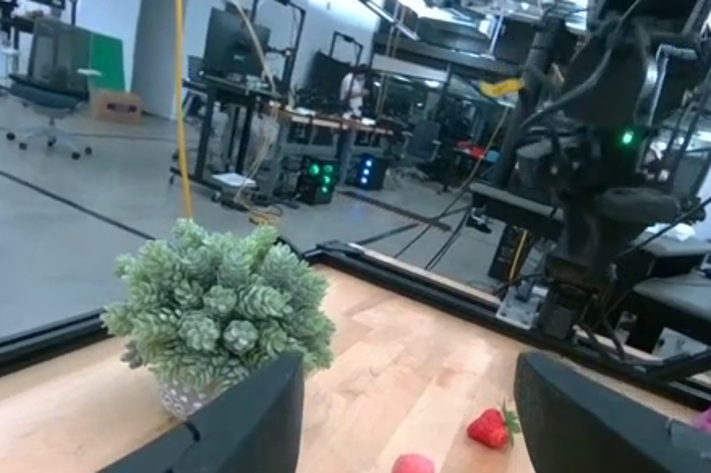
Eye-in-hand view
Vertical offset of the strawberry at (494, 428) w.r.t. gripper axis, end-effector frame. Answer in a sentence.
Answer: From the hand camera's perspective, the strawberry at (494, 428) is offset from the gripper centerline by 212 mm down.
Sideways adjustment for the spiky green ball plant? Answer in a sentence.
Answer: Laterally, the spiky green ball plant lies away from the gripper tips by 98 mm to the left.
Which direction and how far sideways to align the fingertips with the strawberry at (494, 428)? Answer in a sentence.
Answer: In the left-right direction, the strawberry at (494, 428) is displaced from the claw by 99 mm to the right.
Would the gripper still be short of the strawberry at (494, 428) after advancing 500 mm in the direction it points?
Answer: No.
